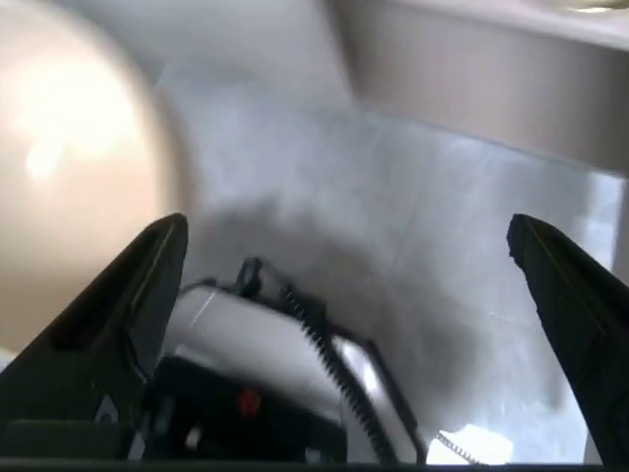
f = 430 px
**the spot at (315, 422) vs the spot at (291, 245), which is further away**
the spot at (291, 245)

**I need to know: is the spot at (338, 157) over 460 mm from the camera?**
yes

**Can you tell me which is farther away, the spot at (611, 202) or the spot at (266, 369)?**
the spot at (611, 202)

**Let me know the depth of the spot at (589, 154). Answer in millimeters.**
about 586 mm

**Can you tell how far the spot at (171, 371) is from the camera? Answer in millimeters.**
about 516 mm

